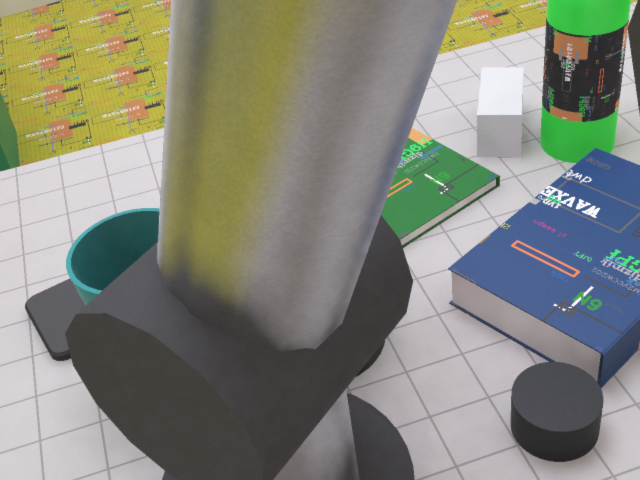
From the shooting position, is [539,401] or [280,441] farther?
[539,401]

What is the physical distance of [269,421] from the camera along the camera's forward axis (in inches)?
13.80

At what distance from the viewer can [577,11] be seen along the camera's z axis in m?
0.648

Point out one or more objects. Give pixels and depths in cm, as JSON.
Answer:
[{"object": "block", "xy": [500, 112], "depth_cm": 72.3}]

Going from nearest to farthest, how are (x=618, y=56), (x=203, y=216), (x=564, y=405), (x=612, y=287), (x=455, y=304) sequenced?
(x=203, y=216) → (x=564, y=405) → (x=612, y=287) → (x=455, y=304) → (x=618, y=56)

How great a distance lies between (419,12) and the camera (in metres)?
0.234

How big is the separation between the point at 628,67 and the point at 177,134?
647 millimetres

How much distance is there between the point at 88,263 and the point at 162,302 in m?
0.221

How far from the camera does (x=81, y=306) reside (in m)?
0.657

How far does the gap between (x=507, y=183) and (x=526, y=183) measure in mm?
15

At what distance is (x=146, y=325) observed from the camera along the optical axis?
0.342 meters

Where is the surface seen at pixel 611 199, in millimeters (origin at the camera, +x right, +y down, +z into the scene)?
(207, -29, 640)

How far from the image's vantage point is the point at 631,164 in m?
0.667

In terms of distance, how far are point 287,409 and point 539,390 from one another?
0.219 m

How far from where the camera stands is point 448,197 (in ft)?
2.295

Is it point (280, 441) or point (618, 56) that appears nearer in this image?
point (280, 441)

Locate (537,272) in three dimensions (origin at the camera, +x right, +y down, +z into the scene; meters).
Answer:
(0.143, 0.021, 0.593)

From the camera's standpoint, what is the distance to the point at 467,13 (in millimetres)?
2903
